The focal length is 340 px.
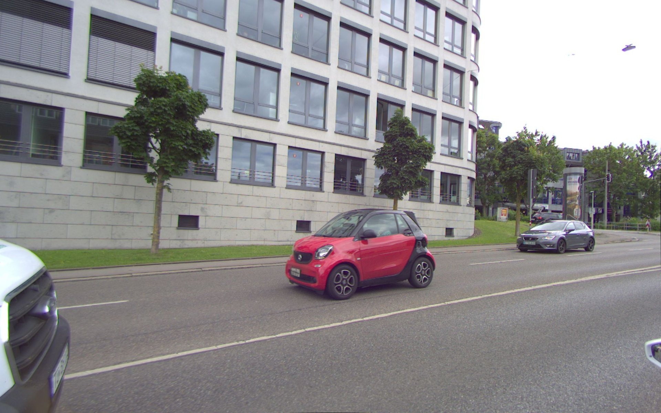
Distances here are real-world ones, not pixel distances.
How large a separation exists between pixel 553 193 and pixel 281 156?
2388 inches

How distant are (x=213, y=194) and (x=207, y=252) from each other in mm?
3748

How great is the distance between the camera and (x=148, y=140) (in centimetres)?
1150

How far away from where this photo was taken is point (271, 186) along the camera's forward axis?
639 inches

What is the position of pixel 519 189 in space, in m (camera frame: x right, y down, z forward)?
(12.24, -1.22, 22.24)

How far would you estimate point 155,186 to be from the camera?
11633mm

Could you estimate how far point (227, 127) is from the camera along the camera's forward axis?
15113mm

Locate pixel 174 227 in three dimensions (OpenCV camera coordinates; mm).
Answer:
(-6564, 744, 14052)

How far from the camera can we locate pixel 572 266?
9.22 metres

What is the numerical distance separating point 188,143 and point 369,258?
8.87m

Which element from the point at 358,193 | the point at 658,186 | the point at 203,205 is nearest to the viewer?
the point at 203,205

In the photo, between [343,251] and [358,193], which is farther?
[358,193]

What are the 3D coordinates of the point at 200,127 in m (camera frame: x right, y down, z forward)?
(-5.69, -3.38, 14.56)

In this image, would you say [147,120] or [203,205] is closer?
[147,120]

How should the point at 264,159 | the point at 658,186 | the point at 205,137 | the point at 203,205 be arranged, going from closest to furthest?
the point at 205,137
the point at 203,205
the point at 264,159
the point at 658,186

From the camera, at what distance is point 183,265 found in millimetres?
9275

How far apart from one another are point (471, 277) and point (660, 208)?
86.3 meters

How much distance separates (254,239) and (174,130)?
627cm

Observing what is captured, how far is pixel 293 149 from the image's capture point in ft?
62.2

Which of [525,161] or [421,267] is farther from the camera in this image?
[525,161]

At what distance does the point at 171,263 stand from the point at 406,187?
1127 centimetres

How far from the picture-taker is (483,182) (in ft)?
164

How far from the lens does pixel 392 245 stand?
249 inches
